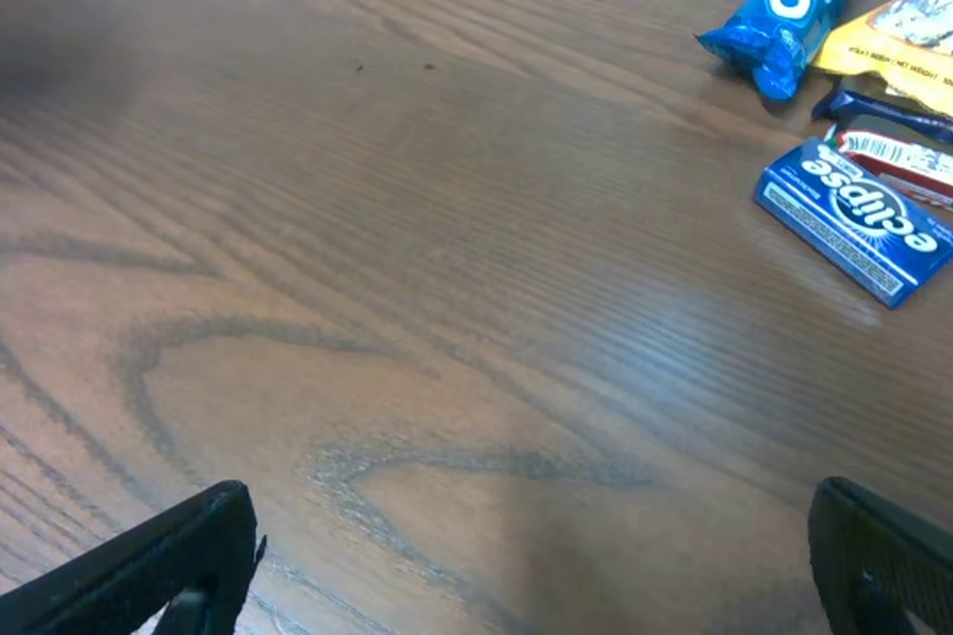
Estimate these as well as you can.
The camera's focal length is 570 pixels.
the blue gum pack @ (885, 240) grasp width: 4 cm
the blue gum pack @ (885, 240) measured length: 8 cm
